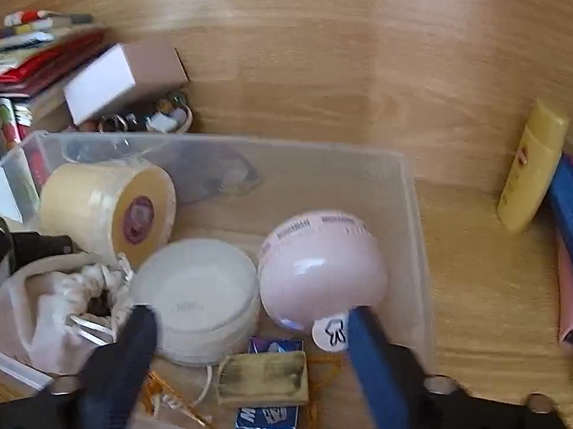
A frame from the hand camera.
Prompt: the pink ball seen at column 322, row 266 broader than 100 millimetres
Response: nope

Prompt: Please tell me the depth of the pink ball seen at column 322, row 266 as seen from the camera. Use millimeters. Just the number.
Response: 151

